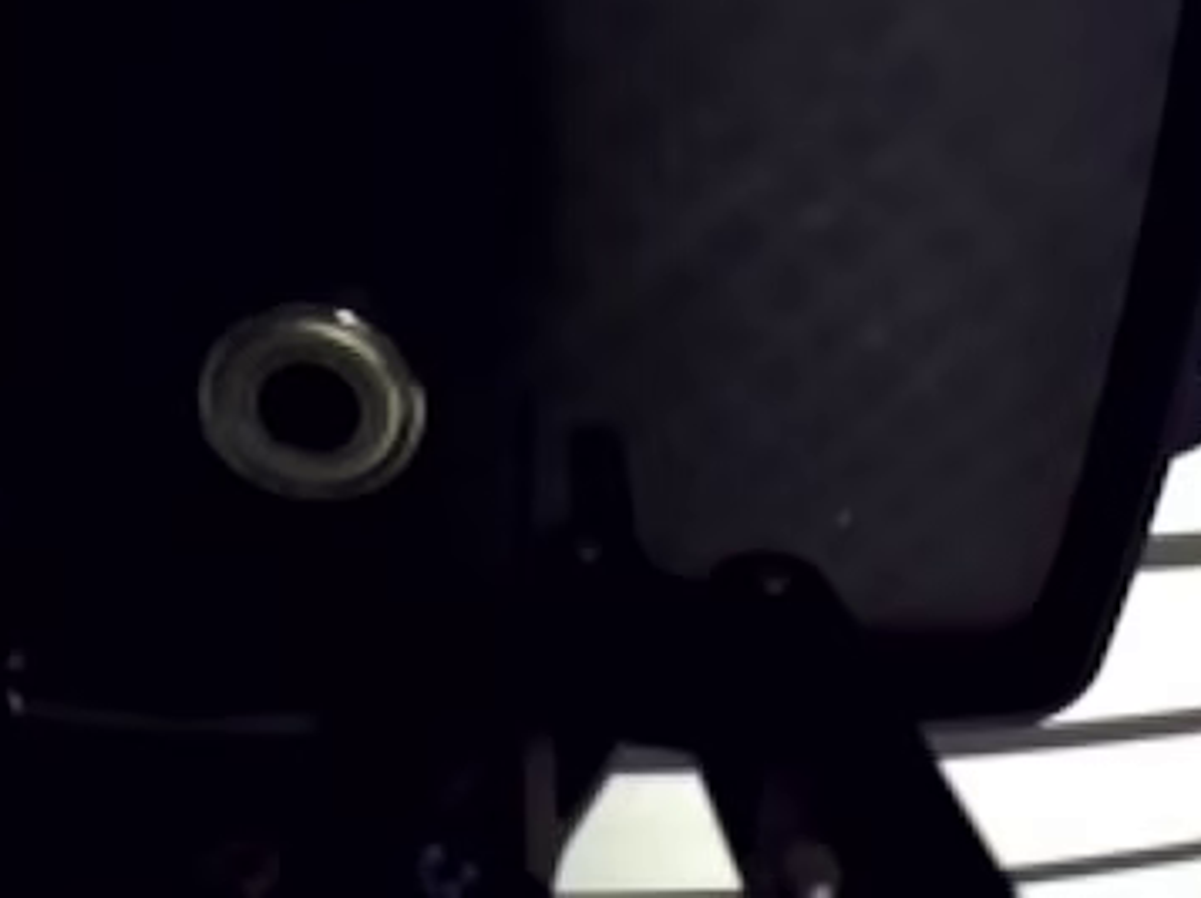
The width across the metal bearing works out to 3.4 centimeters.
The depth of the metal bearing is 19.5 centimeters.
